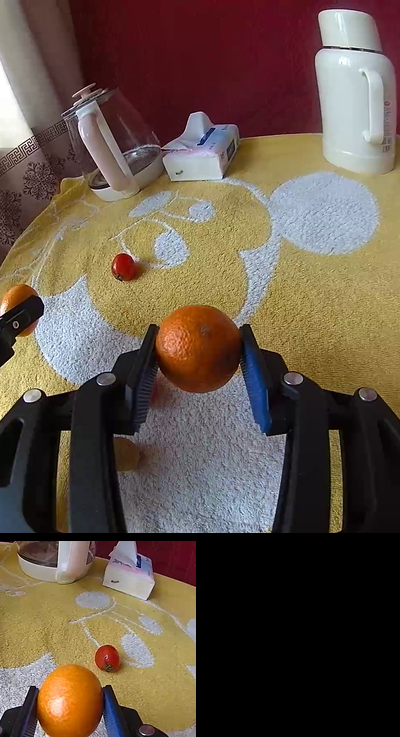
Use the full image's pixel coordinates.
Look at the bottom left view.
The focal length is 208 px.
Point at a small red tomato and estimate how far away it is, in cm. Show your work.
Pixel: (107, 658)
Opposite edges: (105, 645), (109, 672)
Apparent size = √((109 − 105)² + (672 − 645)²) = 27 px
Physical size ≈ 3.0 cm
Depth = focal length × physical size ÷ apparent size = 208 × 3.0 ÷ 27 = 23.1 cm
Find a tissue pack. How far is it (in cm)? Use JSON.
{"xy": [129, 571], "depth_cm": 35.0}
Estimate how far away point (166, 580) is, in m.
0.456
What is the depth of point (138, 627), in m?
0.287
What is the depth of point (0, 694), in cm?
18.4
